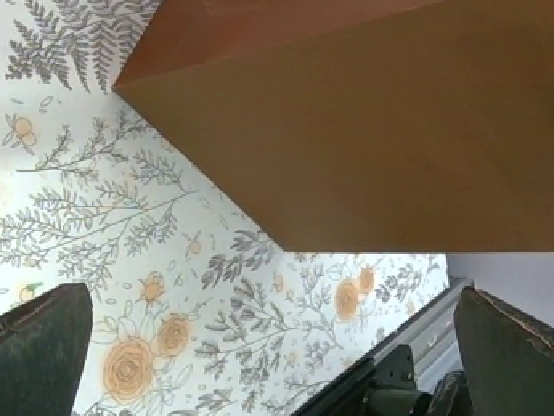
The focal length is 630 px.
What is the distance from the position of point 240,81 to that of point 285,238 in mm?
185

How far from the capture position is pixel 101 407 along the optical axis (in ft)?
1.269

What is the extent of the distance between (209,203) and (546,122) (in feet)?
0.816

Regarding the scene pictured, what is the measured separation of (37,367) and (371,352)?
558mm

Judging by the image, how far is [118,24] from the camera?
0.407 meters

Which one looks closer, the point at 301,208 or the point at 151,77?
the point at 151,77

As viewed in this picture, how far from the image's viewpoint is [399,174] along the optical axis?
0.371m

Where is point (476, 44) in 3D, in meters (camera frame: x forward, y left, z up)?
(0.274, -0.086, 0.071)

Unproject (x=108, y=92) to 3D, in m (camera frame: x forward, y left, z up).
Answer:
(0.399, 0.106, 0.073)

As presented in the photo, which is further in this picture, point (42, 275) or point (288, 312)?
point (288, 312)

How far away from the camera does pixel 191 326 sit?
1.467ft

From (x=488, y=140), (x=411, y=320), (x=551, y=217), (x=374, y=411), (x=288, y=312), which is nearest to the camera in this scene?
(x=488, y=140)

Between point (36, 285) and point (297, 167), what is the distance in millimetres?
173

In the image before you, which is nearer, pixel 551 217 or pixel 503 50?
pixel 503 50

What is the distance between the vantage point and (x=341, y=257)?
602 millimetres

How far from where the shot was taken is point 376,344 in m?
0.648

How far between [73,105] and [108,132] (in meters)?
0.028

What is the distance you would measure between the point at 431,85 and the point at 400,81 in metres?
0.015

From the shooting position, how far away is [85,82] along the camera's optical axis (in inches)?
15.21

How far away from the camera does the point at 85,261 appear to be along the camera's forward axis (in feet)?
1.254

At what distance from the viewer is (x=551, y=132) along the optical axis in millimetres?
299

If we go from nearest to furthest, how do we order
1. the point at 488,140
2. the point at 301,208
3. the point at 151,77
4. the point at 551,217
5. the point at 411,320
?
the point at 488,140, the point at 551,217, the point at 151,77, the point at 301,208, the point at 411,320

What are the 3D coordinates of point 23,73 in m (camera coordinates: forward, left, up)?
(0.355, 0.142, 0.076)
